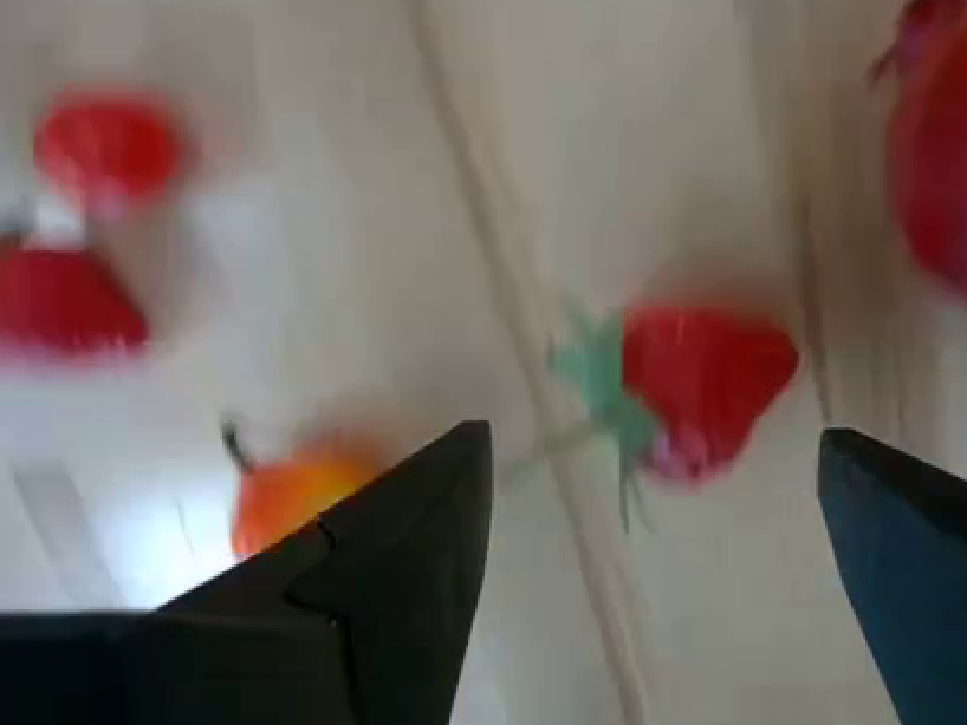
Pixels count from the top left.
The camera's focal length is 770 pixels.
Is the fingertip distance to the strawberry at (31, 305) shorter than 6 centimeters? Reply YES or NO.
NO
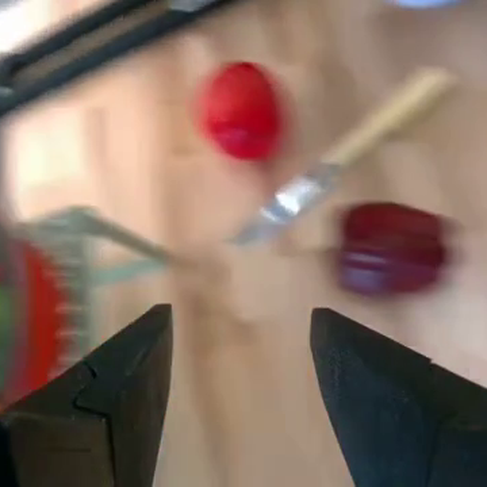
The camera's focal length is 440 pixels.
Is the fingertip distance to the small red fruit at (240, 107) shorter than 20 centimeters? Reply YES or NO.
NO
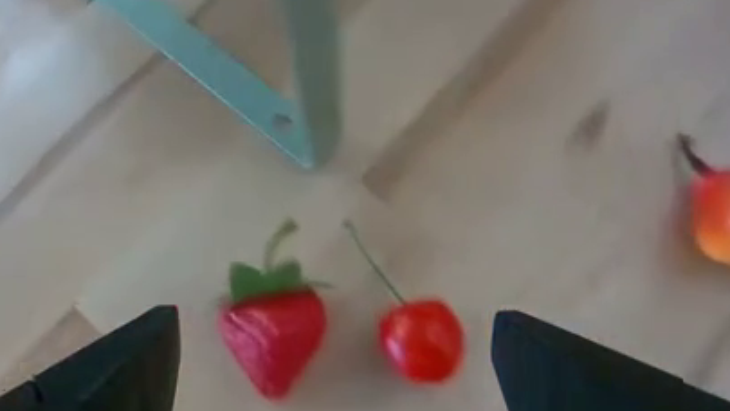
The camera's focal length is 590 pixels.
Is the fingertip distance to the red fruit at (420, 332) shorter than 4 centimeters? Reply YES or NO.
NO
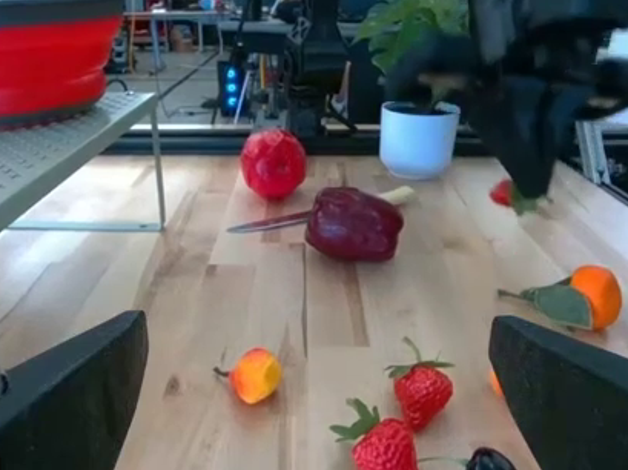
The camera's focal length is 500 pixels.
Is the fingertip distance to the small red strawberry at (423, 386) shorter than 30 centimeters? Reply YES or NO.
YES
